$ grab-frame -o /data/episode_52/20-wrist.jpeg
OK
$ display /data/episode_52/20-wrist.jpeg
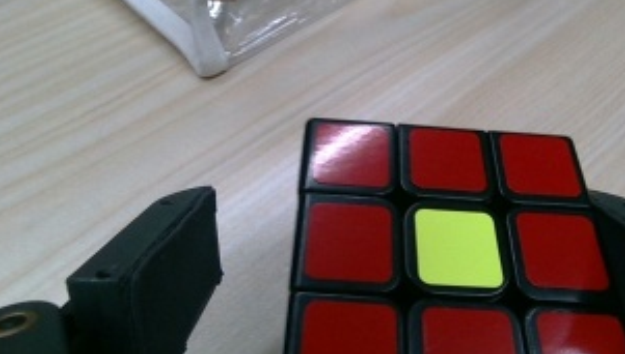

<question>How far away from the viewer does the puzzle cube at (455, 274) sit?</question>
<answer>71 mm</answer>
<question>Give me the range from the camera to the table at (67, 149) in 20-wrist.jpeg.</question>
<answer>161 mm</answer>
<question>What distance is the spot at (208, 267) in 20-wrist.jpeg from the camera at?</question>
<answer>95 mm</answer>
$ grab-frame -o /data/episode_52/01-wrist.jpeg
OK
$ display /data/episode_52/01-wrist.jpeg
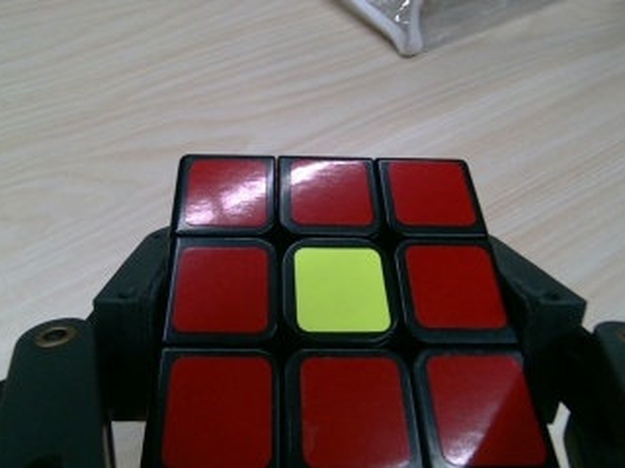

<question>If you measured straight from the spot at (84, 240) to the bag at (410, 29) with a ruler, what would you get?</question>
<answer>216 mm</answer>
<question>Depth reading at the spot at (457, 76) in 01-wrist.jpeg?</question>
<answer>256 mm</answer>
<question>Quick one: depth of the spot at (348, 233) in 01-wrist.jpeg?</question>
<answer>79 mm</answer>
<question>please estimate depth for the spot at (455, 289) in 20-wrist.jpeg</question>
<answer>69 mm</answer>
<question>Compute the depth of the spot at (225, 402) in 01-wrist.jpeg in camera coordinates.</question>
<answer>60 mm</answer>
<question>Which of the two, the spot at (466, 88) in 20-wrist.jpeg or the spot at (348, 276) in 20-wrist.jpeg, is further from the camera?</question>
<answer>The spot at (466, 88) in 20-wrist.jpeg</answer>
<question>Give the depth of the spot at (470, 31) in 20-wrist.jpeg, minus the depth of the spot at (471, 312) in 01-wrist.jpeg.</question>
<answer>126 mm</answer>
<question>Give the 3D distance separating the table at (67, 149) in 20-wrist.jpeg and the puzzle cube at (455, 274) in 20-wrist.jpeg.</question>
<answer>142 mm</answer>
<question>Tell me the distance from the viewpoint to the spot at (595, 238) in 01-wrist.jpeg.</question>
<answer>198 mm</answer>
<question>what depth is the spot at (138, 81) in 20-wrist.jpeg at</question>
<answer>179 mm</answer>
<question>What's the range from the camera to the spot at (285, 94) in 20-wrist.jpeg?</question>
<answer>176 mm</answer>
